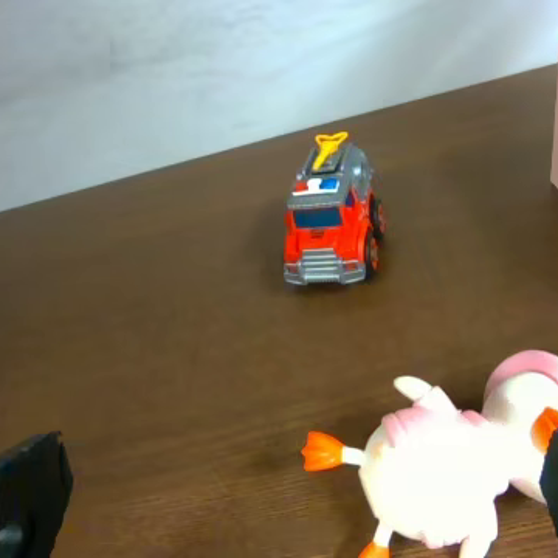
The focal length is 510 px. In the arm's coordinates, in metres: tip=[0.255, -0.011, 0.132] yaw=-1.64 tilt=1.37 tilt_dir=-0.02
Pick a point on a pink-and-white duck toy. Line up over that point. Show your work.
Pink-and-white duck toy: at (444, 456)
Going straight down, the gripper lands: below the picture
Gap right in the picture ≈ 0.031 m
Gap up in the picture ≈ 0.055 m
Picture right, in the arm's axes = (cos(yaw), sin(yaw)) = (cos(-1.64), sin(-1.64)) = (-0.069, -0.998)
Picture up, in the arm's axes = (-sin(yaw), cos(yaw)) = (0.998, -0.069)
Move = gap right × picture right + gap up × picture up = 0.031 × (-0.069, -0.998) + 0.055 × (0.998, -0.069) = (0.053, -0.035) m
Goal = tip + move = (0.255, -0.011) + (0.053, -0.035) = (0.308, -0.046) m
Length of the move = √(0.053² + (-0.035)²) = 0.064 m
Lined up already (within 0.02 m)? 0.064 ≥ 0.02, so no
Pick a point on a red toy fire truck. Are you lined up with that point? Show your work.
Red toy fire truck: at (334, 219)
Going straight down, the gripper lands: below the picture
Gap right in the picture ≈ -0.005 m
Gap up in the picture ≈ 0.224 m
Picture right, in the arm's axes = (cos(yaw), sin(yaw)) = (cos(-1.64), sin(-1.64)) = (-0.069, -0.998)
Picture up, in the arm's axes = (-sin(yaw), cos(yaw)) = (0.998, -0.069)
Move = gap right × picture right + gap up × picture up = -0.005 × (-0.069, -0.998) + 0.224 × (0.998, -0.069) = (0.224, -0.010) m
Goal = tip + move = (0.255, -0.011) + (0.224, -0.010) = (0.479, -0.021) m
Length of the move = √(0.224² + (-0.010)²) = 0.224 m
Lined up (within 0.02 m)? 0.224 ≥ 0.02, so no
